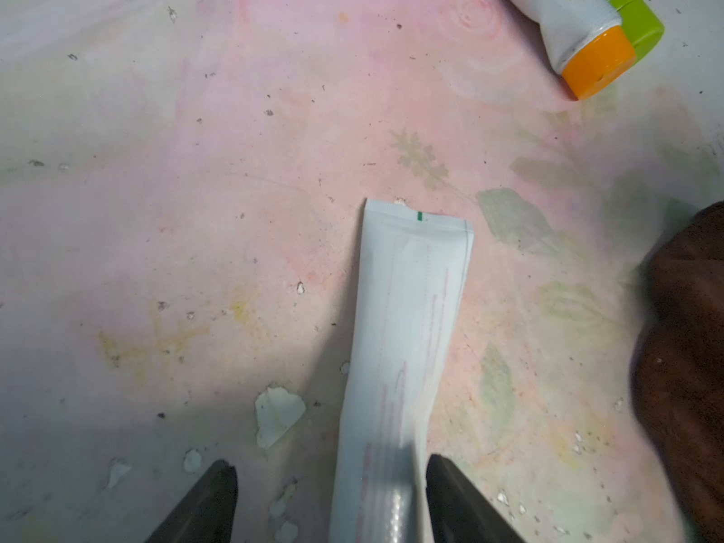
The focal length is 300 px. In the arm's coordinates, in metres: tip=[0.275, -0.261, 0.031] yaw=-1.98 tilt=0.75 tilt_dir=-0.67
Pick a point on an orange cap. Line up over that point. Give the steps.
Orange cap: pixel (597, 61)
Where the gripper would land: (321, 441)
Error right in the picture ≈ 0.149 m
Error up in the picture ≈ 0.176 m
Picture right, in the arm's axes = (cos(yaw), sin(yaw)) = (cos(-1.98), sin(-1.98)) = (-0.398, -0.917)
Picture up, in the arm's axes = (-sin(yaw), cos(yaw)) = (0.917, -0.398)
Move = error right × picture right + error up × picture up = 0.149 × (-0.398, -0.917) + 0.176 × (0.917, -0.398) = (0.102, -0.207) m
New position = tip + move = (0.275, -0.261) + (0.102, -0.207) = (0.377, -0.468) m
Length of the move = √(0.102² + (-0.207)²) = 0.231 m
Already lined up (within 0.02 m)? 0.231 ≥ 0.02, so no
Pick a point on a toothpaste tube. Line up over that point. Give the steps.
Toothpaste tube: pixel (408, 328)
Where the gripper would land: (321, 441)
Error right in the picture ≈ 0.033 m
Error up in the picture ≈ 0.038 m
Picture right, in the arm's axes = (cos(yaw), sin(yaw)) = (cos(-1.98), sin(-1.98)) = (-0.398, -0.917)
Picture up, in the arm's axes = (-sin(yaw), cos(yaw)) = (0.917, -0.398)
Move = error right × picture right + error up × picture up = 0.033 × (-0.398, -0.917) + 0.038 × (0.917, -0.398) = (0.022, -0.045) m
New position = tip + move = (0.275, -0.261) + (0.022, -0.045) = (0.297, -0.306) m
Length of the move = √(0.022² + (-0.045)²) = 0.050 m
Already lined up (within 0.02 m)? 0.050 ≥ 0.02, so no
